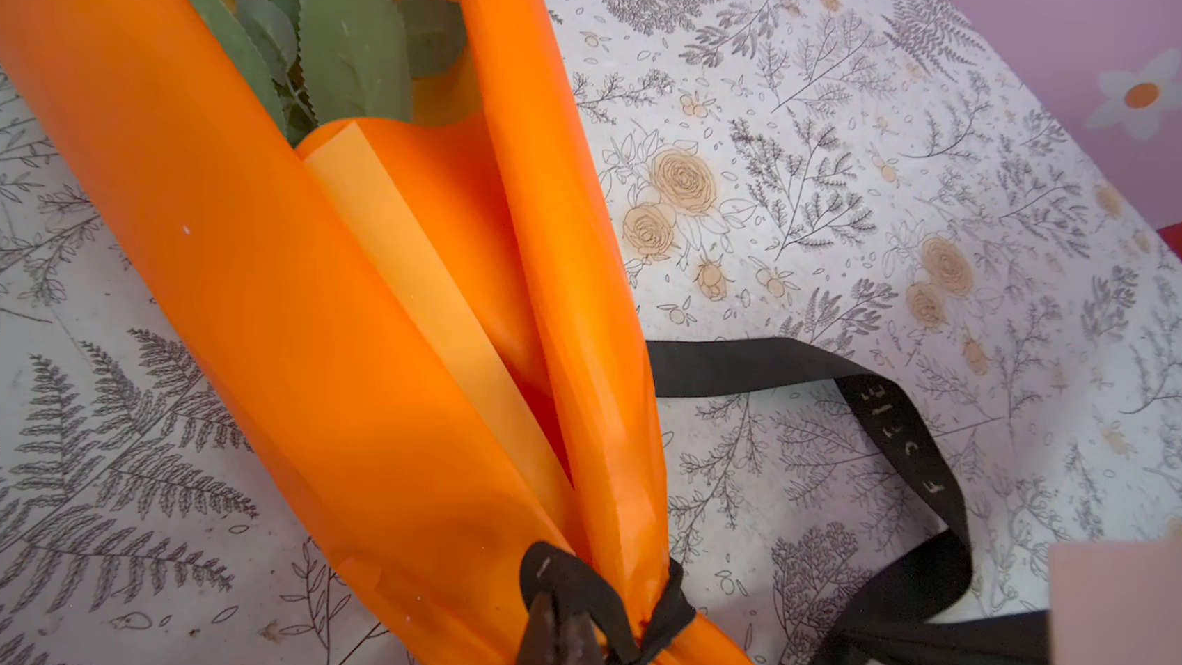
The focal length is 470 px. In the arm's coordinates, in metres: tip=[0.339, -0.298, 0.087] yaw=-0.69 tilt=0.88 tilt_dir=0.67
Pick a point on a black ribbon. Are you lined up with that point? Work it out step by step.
Black ribbon: pixel (881, 411)
Spot straight below the gripper: (522, 605)
Offset right in the picture ≈ 0.184 m
Offset up in the picture ≈ 0.072 m
Picture right, in the arm's axes = (cos(yaw), sin(yaw)) = (cos(-0.69), sin(-0.69)) = (0.771, -0.637)
Picture up, in the arm's axes = (-sin(yaw), cos(yaw)) = (0.637, 0.771)
Move = offset right * picture right + offset up * picture up = 0.184 * (0.771, -0.637) + 0.072 * (0.637, 0.771) = (0.188, -0.062) m
Target = tip + move = (0.339, -0.298) + (0.188, -0.062) = (0.527, -0.360) m
Length of the move = sqrt(0.188^2 + (-0.062)^2) = 0.198 m
Lined up (within 0.02 m)? 0.198 >= 0.02, so no
